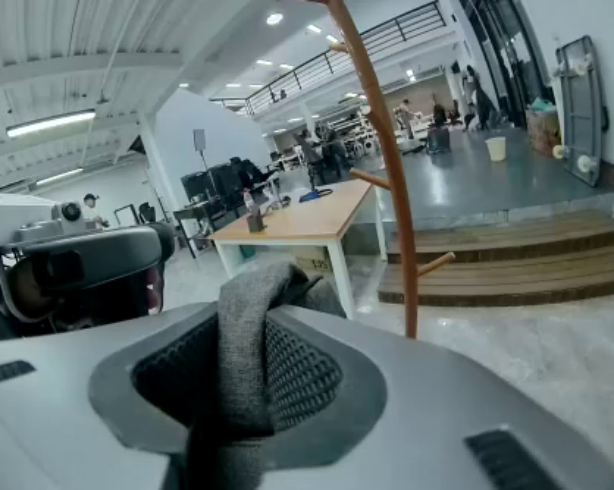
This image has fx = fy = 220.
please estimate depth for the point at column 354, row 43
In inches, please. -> 11.9
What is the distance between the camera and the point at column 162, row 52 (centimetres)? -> 166.1
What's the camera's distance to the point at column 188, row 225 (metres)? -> 3.192
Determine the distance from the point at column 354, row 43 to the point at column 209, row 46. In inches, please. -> 106.2
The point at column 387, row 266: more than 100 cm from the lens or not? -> Yes.
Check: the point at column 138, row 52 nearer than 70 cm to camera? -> No.
